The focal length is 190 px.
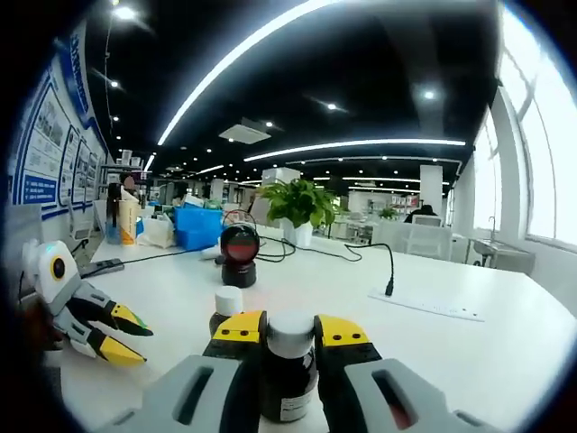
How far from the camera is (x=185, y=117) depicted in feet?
10.659

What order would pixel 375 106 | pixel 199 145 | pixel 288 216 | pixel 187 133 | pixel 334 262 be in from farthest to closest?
pixel 199 145
pixel 187 133
pixel 375 106
pixel 288 216
pixel 334 262

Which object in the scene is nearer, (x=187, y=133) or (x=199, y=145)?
(x=187, y=133)

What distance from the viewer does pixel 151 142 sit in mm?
4118

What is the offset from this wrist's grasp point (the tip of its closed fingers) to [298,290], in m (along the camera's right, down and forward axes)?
(-0.009, 0.101, 0.290)

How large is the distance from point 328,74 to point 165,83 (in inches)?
105.49

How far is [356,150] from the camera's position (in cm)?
445.6

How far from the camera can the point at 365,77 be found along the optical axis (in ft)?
6.534

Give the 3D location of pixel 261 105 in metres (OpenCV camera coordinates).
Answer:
(-0.665, -2.166, 3.013)

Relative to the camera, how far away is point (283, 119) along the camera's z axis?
347.5 centimetres

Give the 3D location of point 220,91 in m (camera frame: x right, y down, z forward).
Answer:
(-1.345, -2.267, 2.542)

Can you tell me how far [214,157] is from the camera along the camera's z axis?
530.5 centimetres

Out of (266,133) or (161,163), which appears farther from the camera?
(161,163)

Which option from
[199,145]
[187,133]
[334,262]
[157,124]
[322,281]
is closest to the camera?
[322,281]

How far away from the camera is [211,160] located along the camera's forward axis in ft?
17.452

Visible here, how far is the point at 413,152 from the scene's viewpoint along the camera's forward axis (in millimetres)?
3943

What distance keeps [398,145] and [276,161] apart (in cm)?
342.4

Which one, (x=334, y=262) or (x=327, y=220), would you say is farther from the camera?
(x=327, y=220)

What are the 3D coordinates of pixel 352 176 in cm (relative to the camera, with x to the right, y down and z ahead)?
(152.1, -127.7, 509.0)

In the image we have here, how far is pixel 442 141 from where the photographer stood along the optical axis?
9.399 ft

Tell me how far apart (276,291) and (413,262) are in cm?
60.1

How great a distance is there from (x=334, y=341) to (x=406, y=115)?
12.215 ft

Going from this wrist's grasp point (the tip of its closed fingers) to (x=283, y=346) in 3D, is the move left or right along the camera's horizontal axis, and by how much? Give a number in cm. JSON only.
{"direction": "left", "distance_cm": 2.0}

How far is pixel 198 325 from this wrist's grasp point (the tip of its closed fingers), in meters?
0.218

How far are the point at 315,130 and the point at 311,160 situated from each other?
139.3cm

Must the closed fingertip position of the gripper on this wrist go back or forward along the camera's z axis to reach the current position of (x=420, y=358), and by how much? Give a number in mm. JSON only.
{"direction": "forward", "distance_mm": 43}

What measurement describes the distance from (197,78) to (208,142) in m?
2.666
